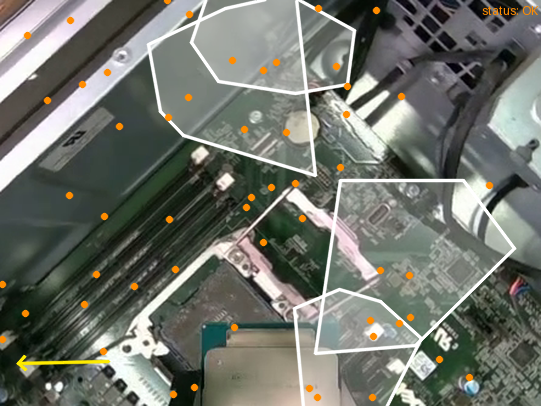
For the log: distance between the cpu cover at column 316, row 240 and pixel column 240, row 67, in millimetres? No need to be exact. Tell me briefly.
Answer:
Approximately 106 mm.
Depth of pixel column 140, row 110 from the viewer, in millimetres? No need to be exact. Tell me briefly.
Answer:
That's 193 mm.
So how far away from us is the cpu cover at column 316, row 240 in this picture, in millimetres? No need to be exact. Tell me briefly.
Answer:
Close to 281 mm.
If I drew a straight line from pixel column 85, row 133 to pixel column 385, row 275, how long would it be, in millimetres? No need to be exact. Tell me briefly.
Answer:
Around 186 mm, point to point.
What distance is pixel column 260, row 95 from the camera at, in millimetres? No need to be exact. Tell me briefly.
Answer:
286 mm, roughly.
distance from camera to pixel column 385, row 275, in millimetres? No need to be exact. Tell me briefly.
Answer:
Roughly 282 mm.
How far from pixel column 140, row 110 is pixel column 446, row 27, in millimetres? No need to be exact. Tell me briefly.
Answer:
179 mm
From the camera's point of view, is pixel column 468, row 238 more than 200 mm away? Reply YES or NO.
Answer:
YES
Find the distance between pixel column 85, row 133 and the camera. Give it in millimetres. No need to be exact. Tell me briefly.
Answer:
Roughly 170 mm.
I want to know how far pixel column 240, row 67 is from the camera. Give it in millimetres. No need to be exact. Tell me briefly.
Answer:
Around 251 mm.
